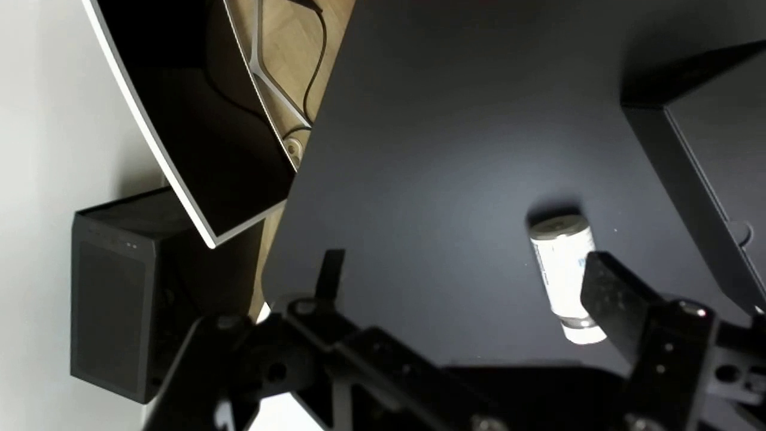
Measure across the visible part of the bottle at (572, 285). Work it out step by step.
Actual size ~ 11.2 cm
Endpoints: (556, 216), (586, 343)
Size in the image = sqrt((586 - 556)**2 + (343 - 216)**2) = 130 px
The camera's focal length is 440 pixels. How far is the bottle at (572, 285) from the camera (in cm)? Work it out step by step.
Distance = focal length * actual size / size in the image = 440 * 11.2 / 130 = 37.9 cm
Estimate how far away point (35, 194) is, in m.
0.917
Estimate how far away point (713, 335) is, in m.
0.104
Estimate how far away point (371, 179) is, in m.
0.445
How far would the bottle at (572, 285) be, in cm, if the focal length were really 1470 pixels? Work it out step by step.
Distance = focal length * actual size / size in the image = 1470 * 11.2 / 130 = 126.6 cm
